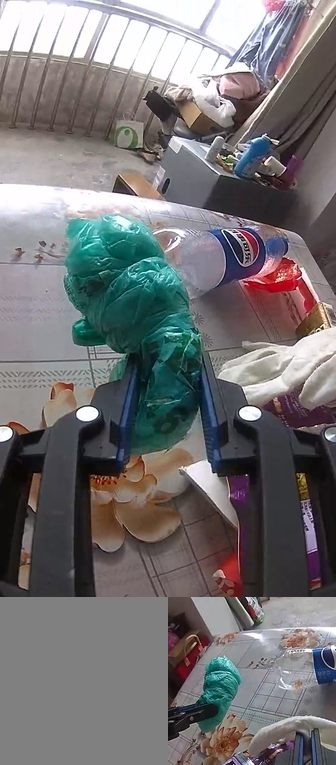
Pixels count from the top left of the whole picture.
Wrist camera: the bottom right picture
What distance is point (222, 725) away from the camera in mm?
349

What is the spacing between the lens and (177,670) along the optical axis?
122.6cm

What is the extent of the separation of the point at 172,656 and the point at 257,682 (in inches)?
39.11

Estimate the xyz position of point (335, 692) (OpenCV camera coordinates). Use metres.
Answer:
(0.133, 0.018, 0.282)

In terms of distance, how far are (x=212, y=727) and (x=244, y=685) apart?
0.527 feet

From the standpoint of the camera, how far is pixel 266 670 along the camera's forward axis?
39.9 centimetres

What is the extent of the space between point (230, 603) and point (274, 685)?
1.307 metres

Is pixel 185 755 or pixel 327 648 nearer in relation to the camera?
pixel 327 648

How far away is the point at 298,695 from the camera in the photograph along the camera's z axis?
0.313 m

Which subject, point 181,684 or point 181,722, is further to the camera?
point 181,684

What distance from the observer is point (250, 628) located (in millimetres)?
1682

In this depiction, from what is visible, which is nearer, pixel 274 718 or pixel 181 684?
pixel 274 718

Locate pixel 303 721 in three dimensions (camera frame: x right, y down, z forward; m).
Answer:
(0.034, 0.028, 0.120)

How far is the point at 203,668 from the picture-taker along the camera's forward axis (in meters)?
0.532

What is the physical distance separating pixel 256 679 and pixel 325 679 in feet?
0.521

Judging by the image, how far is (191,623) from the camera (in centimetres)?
133.8

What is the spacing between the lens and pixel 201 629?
1.340 meters
